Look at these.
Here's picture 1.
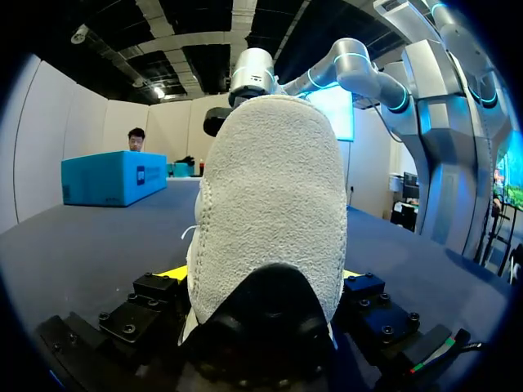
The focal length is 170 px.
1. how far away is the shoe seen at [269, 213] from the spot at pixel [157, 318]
They're about 6 cm apart.
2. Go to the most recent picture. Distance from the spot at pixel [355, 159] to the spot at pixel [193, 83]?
approx 487 cm
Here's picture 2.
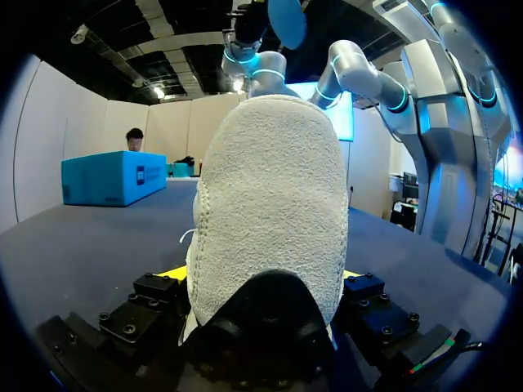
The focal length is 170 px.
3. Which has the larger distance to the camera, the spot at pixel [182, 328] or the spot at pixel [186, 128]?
Looks like the spot at pixel [186, 128].
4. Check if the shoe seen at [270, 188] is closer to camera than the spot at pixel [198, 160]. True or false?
True
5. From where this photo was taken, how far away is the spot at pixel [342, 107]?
The camera is 140 cm from the spot at pixel [342, 107].
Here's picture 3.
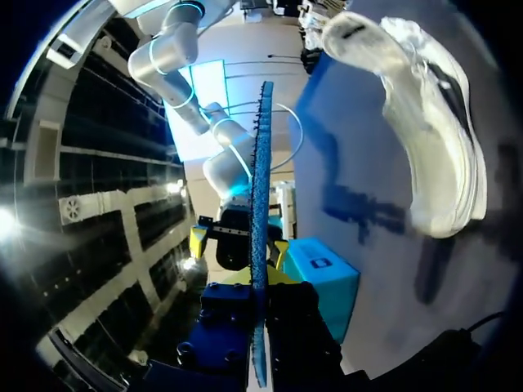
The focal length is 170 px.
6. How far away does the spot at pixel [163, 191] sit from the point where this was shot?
The spot at pixel [163, 191] sits about 478 cm away.
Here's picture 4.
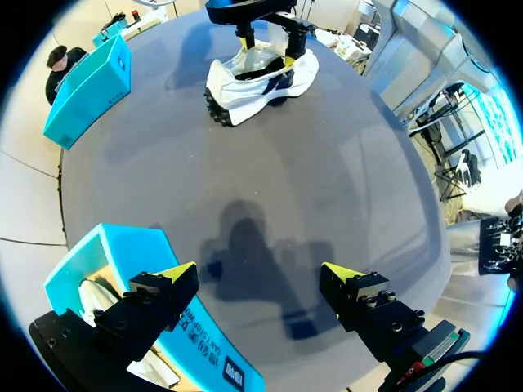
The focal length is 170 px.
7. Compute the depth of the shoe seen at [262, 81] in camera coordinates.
Looks like 24 cm.
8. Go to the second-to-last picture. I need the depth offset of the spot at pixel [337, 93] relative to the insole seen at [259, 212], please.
It's 30 cm deeper.
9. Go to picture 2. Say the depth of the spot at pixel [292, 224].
5 cm, roughly.
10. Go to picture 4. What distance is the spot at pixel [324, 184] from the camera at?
I'd estimate 29 cm.
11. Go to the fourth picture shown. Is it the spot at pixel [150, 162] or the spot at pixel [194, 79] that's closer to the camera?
The spot at pixel [150, 162], by the look of it.
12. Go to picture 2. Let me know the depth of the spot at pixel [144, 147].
229 cm or so.
